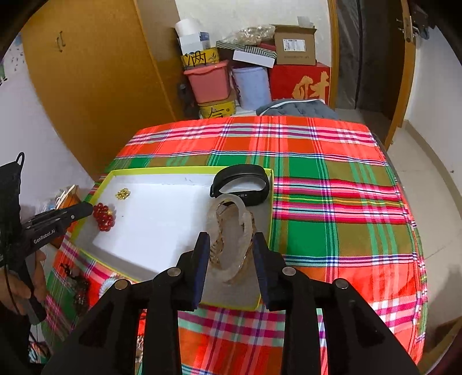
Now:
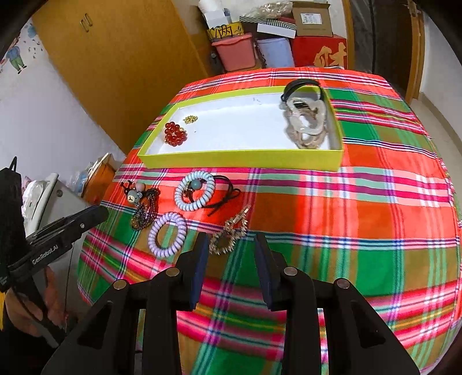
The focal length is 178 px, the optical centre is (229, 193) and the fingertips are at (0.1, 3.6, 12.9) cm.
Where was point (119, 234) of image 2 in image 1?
[66, 308]
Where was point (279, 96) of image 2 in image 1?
[210, 183]
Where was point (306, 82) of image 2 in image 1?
[244, 174]
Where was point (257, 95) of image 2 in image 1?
[189, 175]
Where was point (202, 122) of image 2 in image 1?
[134, 201]
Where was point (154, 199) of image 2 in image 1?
[86, 291]
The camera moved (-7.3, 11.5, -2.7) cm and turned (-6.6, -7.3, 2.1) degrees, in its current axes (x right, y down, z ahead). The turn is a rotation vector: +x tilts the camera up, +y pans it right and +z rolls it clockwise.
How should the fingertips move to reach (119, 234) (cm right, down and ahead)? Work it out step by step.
In image 1: (66, 308)
Lens distortion: too large to triangulate
Estimated depth ≈ 21.8 cm
Right of the camera ≈ -16.0 cm
Down from the camera ≈ 5.9 cm
From the fingertips = (right, down, depth) - fingertips = (-16.0, 5.9, 21.8) - (0.1, 3.6, 12.9) = (-16.1, 2.3, 8.9) cm
Between the fingers? no
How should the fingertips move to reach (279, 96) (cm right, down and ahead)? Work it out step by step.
In image 1: (210, 183)
Lens distortion: too large to triangulate
Estimated depth ≈ 25.7 cm
Right of the camera ≈ 8.2 cm
Down from the camera ≈ -16.2 cm
From the fingertips = (right, down, depth) - fingertips = (8.2, -16.2, 25.7) - (0.1, 3.6, 12.9) = (8.1, -19.8, 12.8) cm
Between the fingers? no
